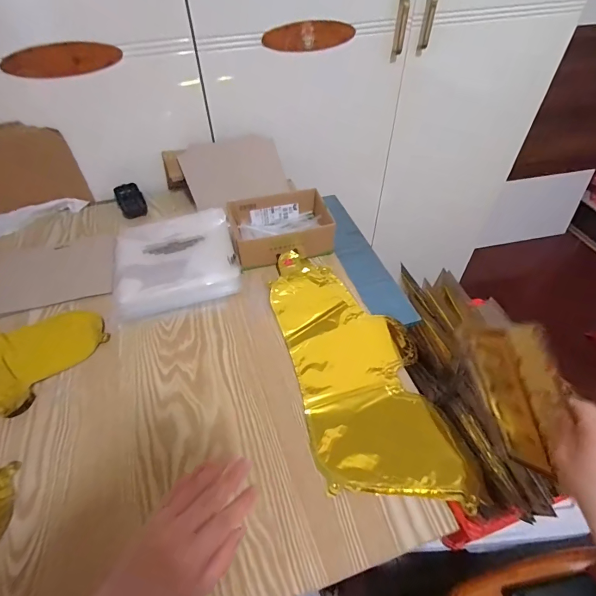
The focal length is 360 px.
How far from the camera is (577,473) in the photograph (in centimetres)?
34.0

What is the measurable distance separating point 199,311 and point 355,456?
338 millimetres

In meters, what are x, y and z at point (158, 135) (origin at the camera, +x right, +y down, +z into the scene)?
(-0.374, -0.435, 0.969)

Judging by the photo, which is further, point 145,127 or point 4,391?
point 145,127

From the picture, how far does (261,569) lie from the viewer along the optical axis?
0.379m

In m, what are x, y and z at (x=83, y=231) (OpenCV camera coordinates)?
(-0.451, -0.141, 0.761)

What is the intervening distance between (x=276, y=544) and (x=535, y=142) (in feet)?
7.930

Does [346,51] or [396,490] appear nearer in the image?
[396,490]

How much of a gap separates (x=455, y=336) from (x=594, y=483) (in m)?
0.396

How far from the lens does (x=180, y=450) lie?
463 mm

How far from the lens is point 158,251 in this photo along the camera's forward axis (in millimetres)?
699

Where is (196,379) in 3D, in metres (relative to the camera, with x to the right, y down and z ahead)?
(-0.148, 0.119, 0.532)

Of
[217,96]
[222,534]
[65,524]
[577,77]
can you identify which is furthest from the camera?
[577,77]

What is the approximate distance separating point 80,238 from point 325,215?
0.509 meters

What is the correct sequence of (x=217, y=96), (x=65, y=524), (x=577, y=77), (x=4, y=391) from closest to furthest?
(x=65, y=524) → (x=4, y=391) → (x=217, y=96) → (x=577, y=77)

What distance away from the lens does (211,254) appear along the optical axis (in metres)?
0.693

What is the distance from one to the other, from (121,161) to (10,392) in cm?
66.5

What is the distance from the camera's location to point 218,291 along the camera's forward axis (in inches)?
25.14

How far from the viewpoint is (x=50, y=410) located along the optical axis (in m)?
0.502

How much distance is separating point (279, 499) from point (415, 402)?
21.8 cm

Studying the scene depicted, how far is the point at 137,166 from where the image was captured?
3.261 ft

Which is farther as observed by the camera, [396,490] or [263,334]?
[263,334]

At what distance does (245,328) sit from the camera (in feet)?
1.929
